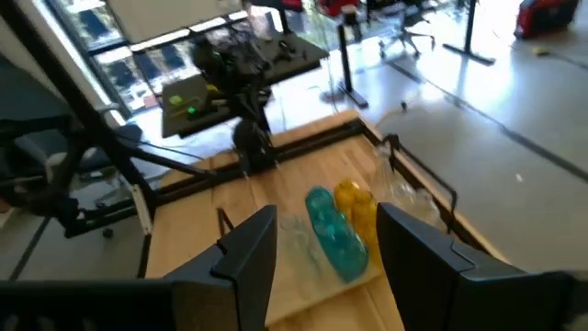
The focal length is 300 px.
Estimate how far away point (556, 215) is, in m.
1.543
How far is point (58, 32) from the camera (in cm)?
288.3
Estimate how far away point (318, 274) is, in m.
0.602
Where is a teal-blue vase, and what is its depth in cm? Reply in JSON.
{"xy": [342, 244], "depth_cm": 50.2}
